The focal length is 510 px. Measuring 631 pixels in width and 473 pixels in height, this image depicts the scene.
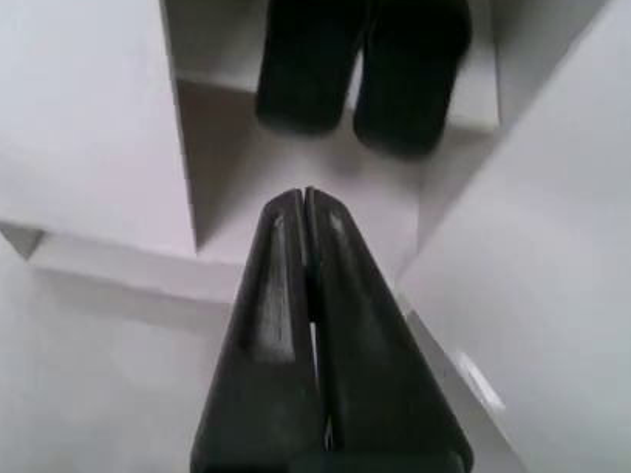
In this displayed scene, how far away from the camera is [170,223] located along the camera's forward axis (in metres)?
0.547

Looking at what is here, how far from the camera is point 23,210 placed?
545 millimetres

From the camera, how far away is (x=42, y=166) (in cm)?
47.5

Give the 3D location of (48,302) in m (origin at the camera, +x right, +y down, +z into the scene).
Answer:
(-0.445, 0.109, 0.801)

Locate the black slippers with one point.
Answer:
(407, 65)

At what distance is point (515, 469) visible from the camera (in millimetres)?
740

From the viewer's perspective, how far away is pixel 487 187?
1.444 ft

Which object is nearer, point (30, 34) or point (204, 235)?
point (30, 34)

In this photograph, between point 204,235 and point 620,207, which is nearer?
point 620,207

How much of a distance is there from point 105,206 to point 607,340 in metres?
0.481

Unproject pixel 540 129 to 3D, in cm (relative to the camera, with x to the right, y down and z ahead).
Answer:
(15.9, -7.7, 37.3)

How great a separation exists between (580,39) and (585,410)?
1.088 feet

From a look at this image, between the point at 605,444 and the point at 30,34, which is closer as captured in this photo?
the point at 30,34

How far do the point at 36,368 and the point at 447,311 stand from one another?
621mm

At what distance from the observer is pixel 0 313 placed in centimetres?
79.5

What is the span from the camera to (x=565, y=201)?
0.389 m

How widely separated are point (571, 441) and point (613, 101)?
1.165 feet

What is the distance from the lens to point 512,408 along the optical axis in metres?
0.571
